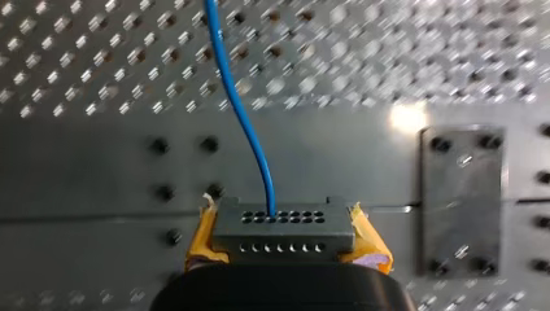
How far apart are the grey perforated metal table at [407, 117] and the spot at pixel [248, 60] in real space, point to point in mm?
Answer: It's about 103 mm.
Give me the depth of the spot at pixel [501, 51]. (in mm)
Answer: That's 233 mm.
Distance of the grey perforated metal table at [407, 117] from the lens in mm?
Answer: 239 mm or so.
What's the camera's distance to the spot at pixel [452, 49] in mm?
Answer: I'd estimate 232 mm.
If you stretched a string from the spot at pixel [437, 223] straight to the spot at pixel [155, 43], how long would it be in mm?
Answer: Close to 205 mm.
Where along the depth axis is the spot at pixel [248, 60], counting from the camera in mm?
Answer: It's roughly 232 mm from the lens.
How far is the spot at pixel [452, 49] away from the spot at pixel [501, 51] in mm?
Answer: I get 30 mm.
What's the z-distance of the spot at pixel [155, 43] from the camera in mm?
Answer: Looks like 229 mm.
